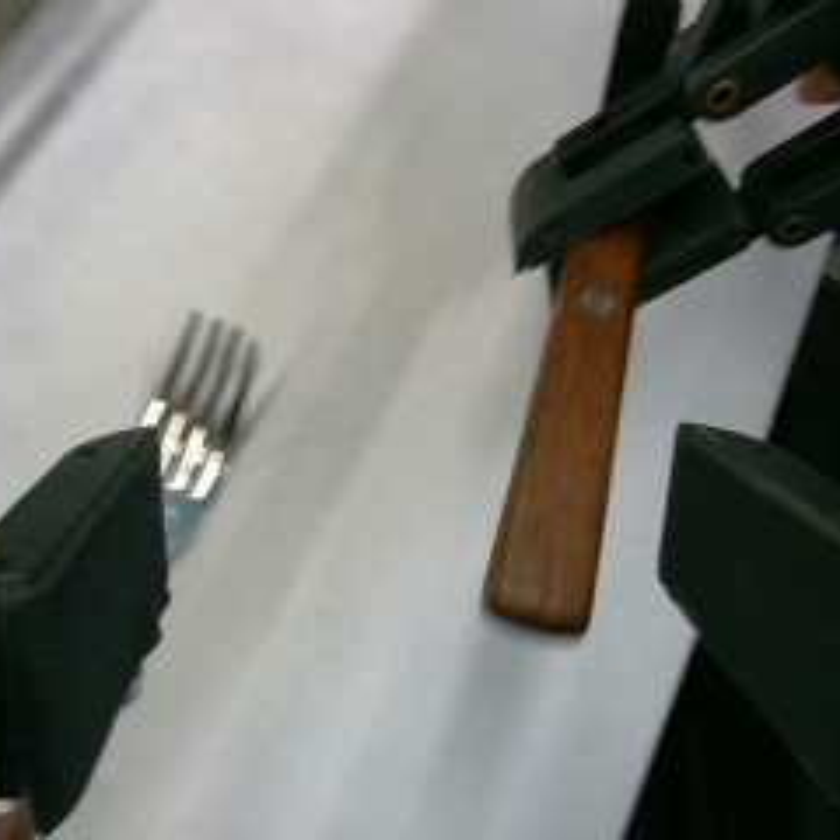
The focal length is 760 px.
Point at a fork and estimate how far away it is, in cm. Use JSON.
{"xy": [194, 411], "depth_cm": 19.6}
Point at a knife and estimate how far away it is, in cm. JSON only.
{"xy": [575, 376], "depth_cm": 13.4}
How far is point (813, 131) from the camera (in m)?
0.145
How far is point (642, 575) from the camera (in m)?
0.200
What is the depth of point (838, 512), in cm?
7.7
